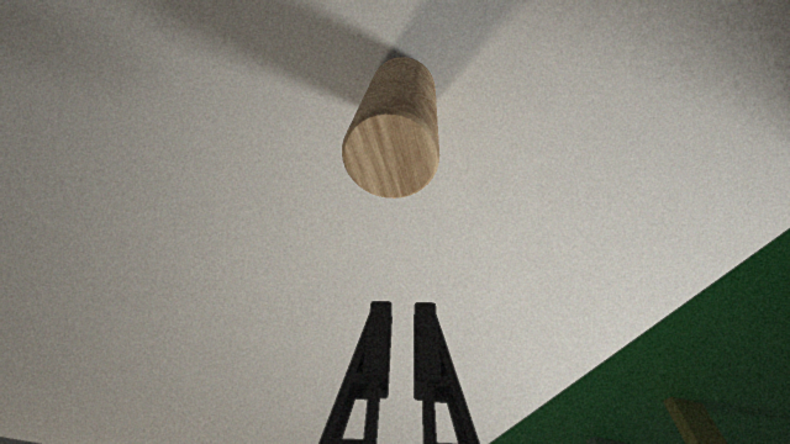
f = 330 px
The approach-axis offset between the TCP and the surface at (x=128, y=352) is 101 millimetres.
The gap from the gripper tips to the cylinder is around 56 millimetres.
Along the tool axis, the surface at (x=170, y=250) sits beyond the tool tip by 100 millimetres.
